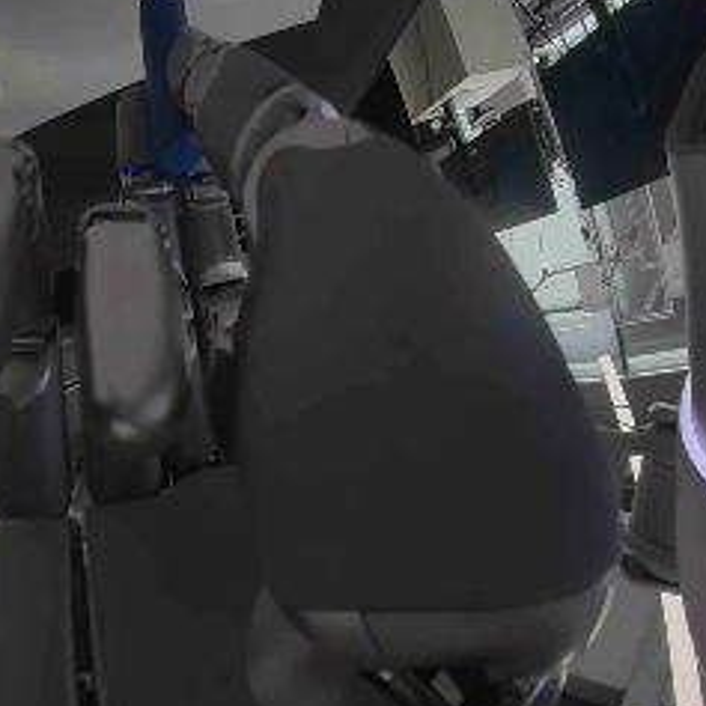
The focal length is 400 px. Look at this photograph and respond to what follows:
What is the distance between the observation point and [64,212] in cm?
30.9

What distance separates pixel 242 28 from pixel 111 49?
76 millimetres

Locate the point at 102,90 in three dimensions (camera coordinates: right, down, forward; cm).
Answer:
(-13.8, -11.1, 16.9)

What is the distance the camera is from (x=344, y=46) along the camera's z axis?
265mm

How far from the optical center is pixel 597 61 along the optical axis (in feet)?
2.721

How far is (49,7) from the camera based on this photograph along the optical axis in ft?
0.313

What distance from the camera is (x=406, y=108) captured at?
1333mm

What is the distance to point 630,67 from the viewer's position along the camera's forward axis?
76.0cm

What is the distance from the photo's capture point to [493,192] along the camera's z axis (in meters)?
1.535

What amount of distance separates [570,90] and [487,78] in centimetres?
52.4

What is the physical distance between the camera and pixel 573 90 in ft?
3.025

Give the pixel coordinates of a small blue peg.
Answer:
(162, 46)

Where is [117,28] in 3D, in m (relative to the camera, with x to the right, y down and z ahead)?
(-0.104, -0.112, 0.129)

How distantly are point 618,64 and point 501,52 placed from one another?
0.674m
